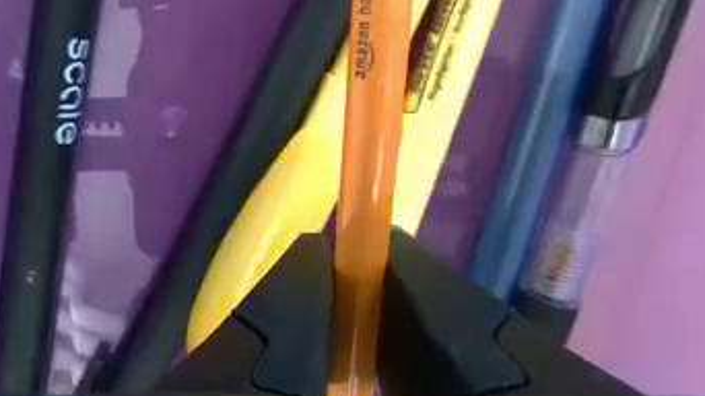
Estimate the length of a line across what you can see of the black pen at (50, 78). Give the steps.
True size ≈ 1.1 cm
Opposite edges: (25, 75), (86, 83)
Apparent size = √((86 − 25)² + (83 − 75)²) = 62 px
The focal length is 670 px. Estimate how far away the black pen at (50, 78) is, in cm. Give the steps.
Distance from the camera = focal length × true size / apparent size = 670 × 1.1 / 62 = 11.9 cm
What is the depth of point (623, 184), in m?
0.132
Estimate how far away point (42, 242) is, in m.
0.121
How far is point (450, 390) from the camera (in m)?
0.062
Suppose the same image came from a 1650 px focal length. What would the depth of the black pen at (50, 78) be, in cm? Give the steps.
Distance from the camera = focal length × true size / apparent size = 1650 × 1.1 / 62 = 29.3 cm
